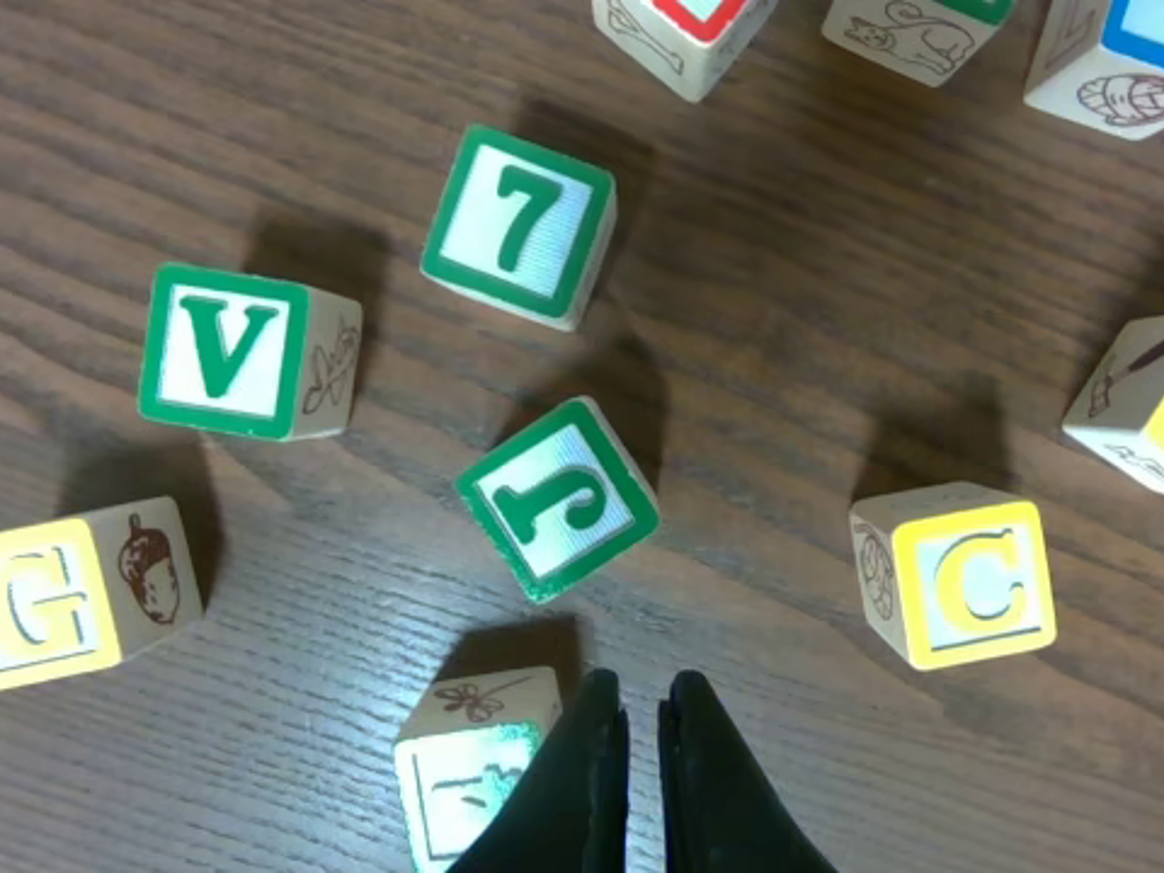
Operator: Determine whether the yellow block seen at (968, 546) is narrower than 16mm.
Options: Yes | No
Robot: No
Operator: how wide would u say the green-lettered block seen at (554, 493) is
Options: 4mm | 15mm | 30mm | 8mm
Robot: 30mm
